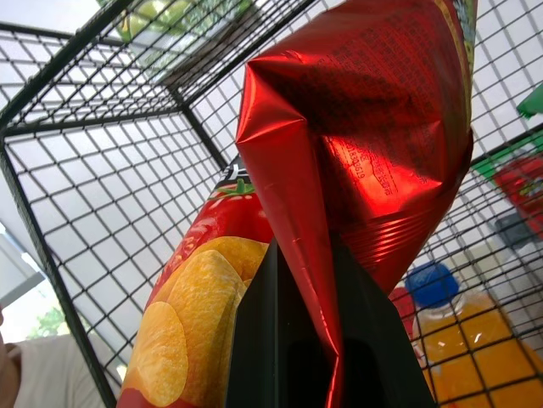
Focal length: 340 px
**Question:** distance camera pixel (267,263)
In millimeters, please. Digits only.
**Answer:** 76

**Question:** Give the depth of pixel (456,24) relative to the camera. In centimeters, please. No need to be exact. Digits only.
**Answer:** 11

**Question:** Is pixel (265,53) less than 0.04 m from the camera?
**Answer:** no

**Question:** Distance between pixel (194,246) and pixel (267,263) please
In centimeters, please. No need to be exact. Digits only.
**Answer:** 4

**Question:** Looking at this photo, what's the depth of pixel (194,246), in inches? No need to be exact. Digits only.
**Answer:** 4

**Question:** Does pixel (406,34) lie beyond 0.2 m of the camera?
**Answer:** no

